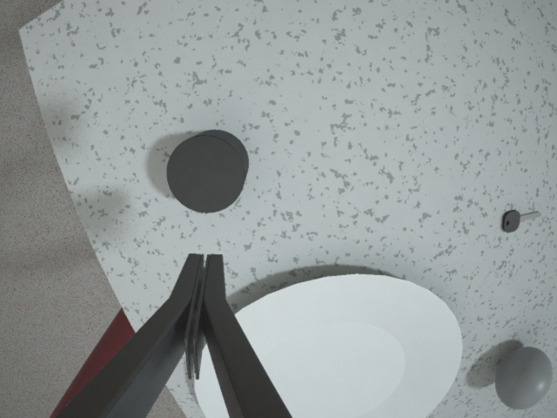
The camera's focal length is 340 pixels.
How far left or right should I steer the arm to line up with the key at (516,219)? right 23.8cm
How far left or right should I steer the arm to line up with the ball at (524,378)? right 28.0cm
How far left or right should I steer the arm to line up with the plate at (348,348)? right 10.4cm
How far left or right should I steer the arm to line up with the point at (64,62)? left 11.6cm
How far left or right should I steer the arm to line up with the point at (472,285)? right 21.0cm
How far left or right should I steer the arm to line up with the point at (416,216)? right 14.0cm
